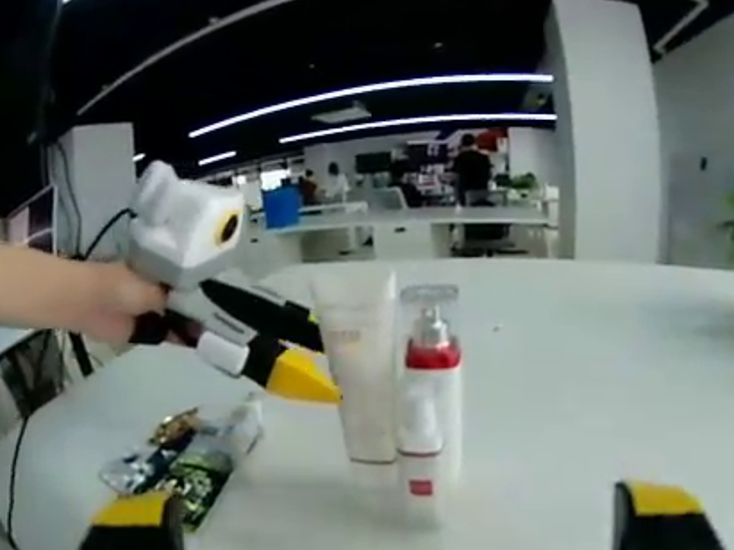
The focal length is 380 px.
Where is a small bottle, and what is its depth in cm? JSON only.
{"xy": [418, 440], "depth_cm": 21.8}
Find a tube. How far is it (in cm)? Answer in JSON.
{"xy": [354, 297], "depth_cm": 24.3}
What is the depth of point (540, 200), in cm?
466.8
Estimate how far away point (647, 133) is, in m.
1.940
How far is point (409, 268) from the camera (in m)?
1.059
